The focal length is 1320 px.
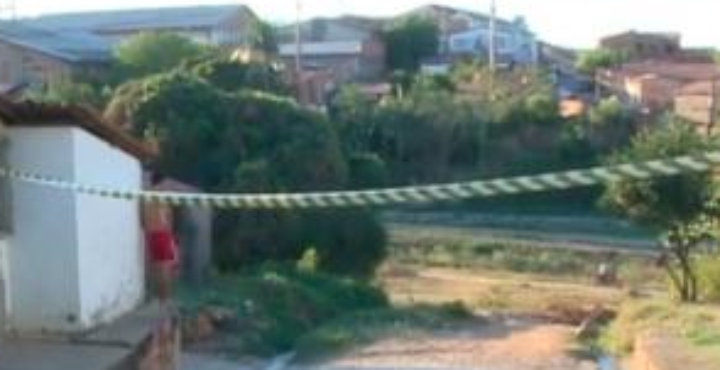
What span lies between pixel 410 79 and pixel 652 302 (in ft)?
140

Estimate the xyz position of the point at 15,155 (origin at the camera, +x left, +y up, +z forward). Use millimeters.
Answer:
(3937, 338, 14954)

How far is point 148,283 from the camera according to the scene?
18.5 metres

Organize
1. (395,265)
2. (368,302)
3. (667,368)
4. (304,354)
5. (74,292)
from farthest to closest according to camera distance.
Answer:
(395,265), (368,302), (304,354), (74,292), (667,368)

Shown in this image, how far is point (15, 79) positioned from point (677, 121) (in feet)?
84.6

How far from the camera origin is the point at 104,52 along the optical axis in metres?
66.0

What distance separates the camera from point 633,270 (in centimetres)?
3716

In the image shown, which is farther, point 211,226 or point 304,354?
point 211,226

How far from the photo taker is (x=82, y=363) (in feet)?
43.3

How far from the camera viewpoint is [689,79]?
238 ft

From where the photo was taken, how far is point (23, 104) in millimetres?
14897

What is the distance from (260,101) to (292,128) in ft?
3.67

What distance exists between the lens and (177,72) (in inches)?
1315

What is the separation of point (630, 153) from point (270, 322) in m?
10.8

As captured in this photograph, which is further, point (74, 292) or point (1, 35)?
point (1, 35)

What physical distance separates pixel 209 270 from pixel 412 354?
6.37 metres

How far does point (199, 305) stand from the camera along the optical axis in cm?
2437

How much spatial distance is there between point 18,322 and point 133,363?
1973mm

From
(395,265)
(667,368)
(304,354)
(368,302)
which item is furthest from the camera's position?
(395,265)

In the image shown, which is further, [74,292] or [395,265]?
[395,265]

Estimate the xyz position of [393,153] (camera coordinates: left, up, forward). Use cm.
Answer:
(-129, 125, 5191)

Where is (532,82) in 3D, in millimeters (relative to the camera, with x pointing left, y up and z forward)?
(-7971, 4749, 61547)

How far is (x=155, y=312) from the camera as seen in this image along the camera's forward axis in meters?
17.2
